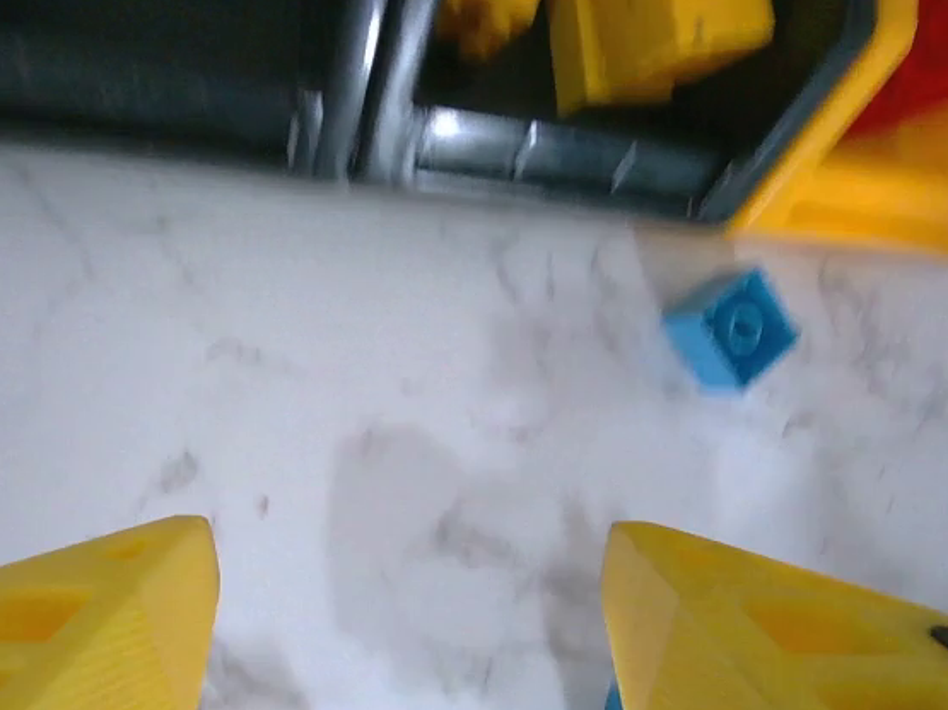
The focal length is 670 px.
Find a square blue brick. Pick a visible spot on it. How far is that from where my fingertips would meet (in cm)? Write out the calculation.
Where the fingertips would meet: at (411, 555), depth ≈ 9.5 cm
Square blue brick: at (731, 331), depth ≈ 22.0 cm
Ahead = object depth - fingertip depth = 22.0 - 9.5 = 12.5 cm
Right of the fingertips ≈ 10.8 cm
Down from the fingertips ≈ -3.5 cm
Total distance = sqrt(ahead^2 + right^2 + down^2) = sqrt(12.5^2 + 10.8^2 + (-3.5)^2) = 16.9 cm
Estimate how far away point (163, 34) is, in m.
0.188
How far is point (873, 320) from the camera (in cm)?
26.6
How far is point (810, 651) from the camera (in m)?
0.069
